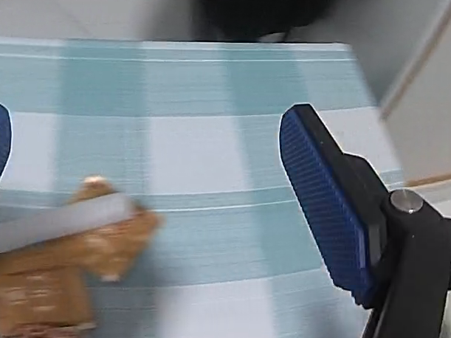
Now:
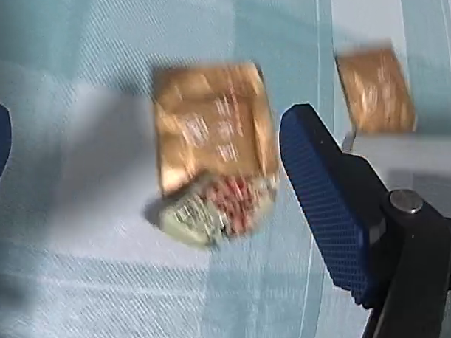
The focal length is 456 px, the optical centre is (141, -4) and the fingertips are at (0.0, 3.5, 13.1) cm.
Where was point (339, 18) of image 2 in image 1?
[162, 187]
